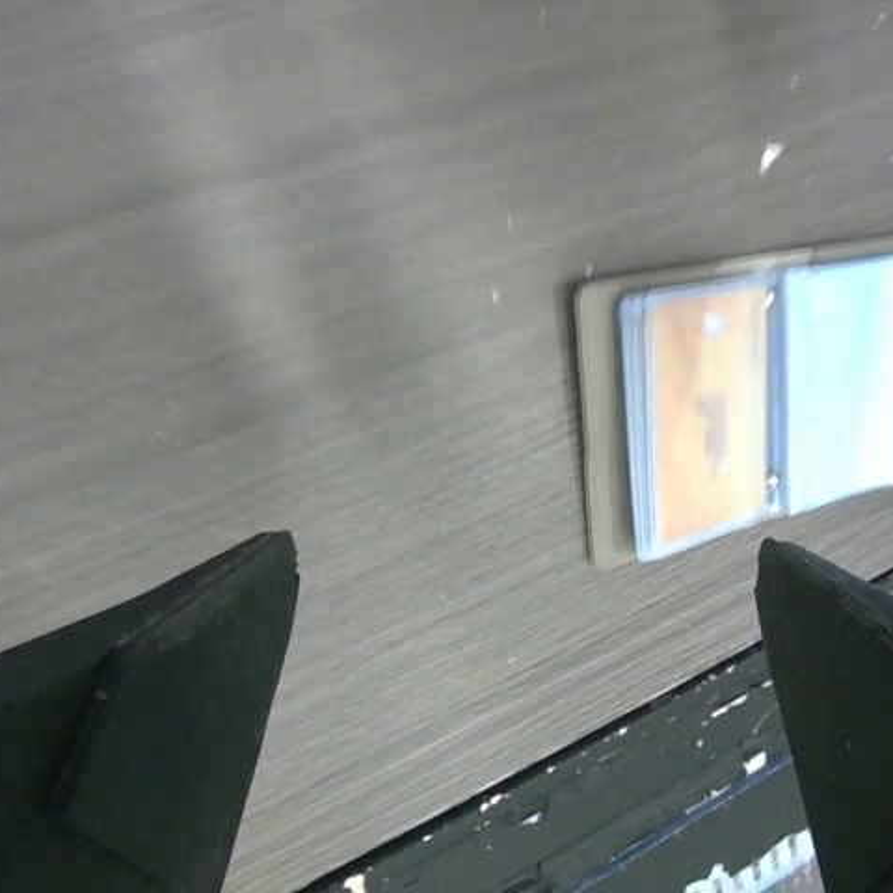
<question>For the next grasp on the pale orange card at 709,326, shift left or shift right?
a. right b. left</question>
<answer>a</answer>
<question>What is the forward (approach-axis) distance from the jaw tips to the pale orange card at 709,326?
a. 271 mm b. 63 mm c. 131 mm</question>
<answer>c</answer>
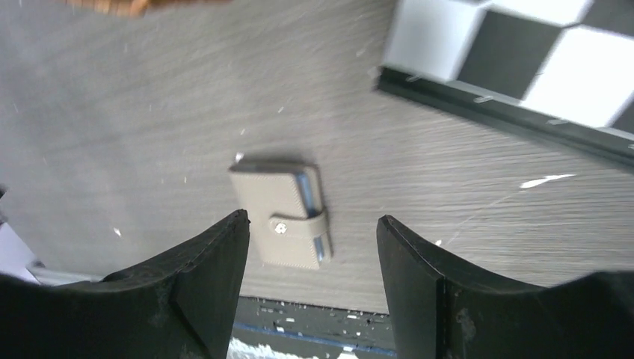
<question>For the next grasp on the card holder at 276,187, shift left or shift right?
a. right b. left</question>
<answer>b</answer>
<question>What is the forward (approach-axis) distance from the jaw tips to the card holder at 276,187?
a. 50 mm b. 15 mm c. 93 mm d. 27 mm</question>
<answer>c</answer>
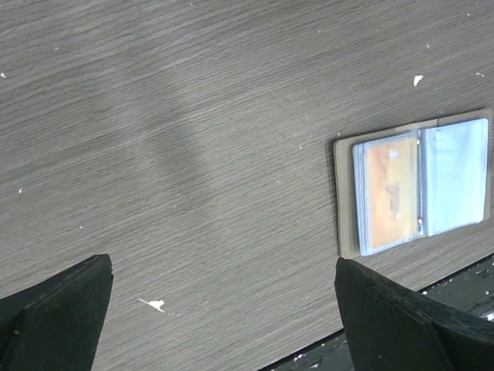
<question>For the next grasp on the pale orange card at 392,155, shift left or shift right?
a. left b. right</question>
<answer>b</answer>
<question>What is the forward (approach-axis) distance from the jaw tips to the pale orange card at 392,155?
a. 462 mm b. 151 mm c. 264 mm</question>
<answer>b</answer>
